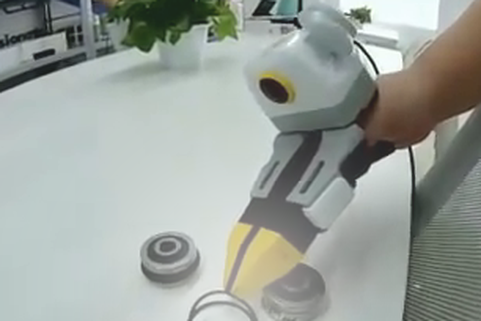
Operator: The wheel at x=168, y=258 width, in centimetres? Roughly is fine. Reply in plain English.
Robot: It measures about 4 centimeters.
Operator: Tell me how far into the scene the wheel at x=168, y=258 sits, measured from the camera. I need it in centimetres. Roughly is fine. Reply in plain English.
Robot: It's about 23 centimeters away.
